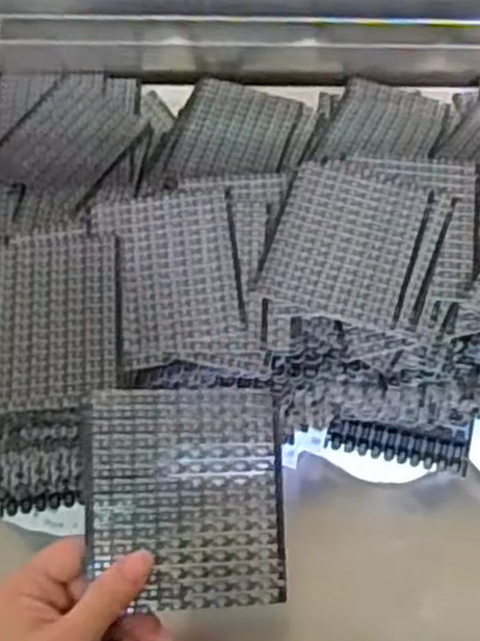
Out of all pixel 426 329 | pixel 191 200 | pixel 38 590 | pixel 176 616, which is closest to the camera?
pixel 38 590

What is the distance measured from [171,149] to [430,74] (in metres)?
0.267

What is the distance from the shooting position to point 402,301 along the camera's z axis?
1.859 feet

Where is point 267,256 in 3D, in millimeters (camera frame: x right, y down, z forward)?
(21, -43, 592)

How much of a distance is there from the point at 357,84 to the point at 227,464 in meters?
0.509

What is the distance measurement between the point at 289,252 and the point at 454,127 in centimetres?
30.5

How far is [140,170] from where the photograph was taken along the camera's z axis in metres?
0.807

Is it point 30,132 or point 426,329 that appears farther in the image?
point 30,132

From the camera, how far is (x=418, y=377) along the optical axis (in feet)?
1.891

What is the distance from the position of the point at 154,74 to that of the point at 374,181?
0.334 m

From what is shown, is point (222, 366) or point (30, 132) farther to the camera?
point (30, 132)

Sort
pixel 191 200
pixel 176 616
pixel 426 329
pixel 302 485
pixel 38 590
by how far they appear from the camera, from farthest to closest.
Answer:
pixel 176 616 > pixel 302 485 > pixel 191 200 > pixel 426 329 > pixel 38 590

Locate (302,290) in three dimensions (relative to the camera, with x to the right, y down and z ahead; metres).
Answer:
(0.045, -0.019, 0.578)

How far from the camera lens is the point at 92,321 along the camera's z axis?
0.584 metres

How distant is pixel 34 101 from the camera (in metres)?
0.842

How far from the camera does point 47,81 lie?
2.798ft

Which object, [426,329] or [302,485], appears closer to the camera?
[426,329]

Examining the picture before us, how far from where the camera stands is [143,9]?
815 mm

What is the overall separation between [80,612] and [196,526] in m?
0.073

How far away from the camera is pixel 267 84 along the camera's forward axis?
843 mm

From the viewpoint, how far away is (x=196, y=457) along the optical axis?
17.73 inches

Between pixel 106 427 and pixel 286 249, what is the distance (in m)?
0.206

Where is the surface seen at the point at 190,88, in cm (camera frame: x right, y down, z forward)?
(-4.4, -22.1, 85.1)
